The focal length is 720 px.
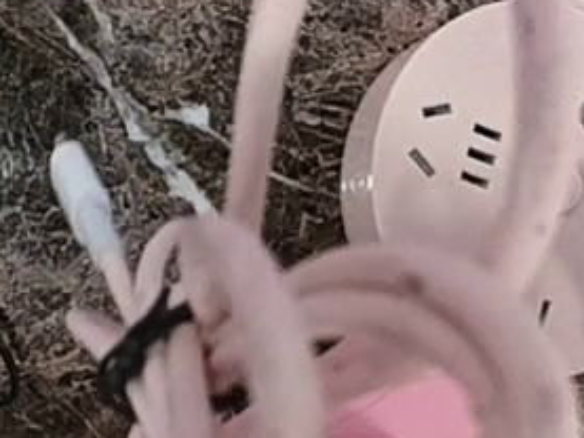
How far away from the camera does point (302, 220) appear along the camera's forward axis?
19.5 centimetres

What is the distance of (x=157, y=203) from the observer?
7.41 inches

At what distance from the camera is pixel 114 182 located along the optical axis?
18.6cm

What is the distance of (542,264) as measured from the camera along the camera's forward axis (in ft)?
0.58

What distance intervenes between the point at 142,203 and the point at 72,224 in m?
0.02

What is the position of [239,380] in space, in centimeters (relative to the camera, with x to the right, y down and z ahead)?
(-0.7, 2.0, 8.9)

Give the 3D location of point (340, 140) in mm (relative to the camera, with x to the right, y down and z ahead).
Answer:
(13, -22, 197)

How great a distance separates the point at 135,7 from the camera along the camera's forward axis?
0.19 meters

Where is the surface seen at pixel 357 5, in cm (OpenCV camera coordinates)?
(1.8, -6.1, 19.9)

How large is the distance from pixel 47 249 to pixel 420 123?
0.10 m

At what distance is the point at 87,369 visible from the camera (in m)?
0.18

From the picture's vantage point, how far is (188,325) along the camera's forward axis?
0.09 meters

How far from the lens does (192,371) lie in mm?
90

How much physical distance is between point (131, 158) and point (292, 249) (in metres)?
0.05

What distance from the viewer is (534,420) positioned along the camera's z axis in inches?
2.61
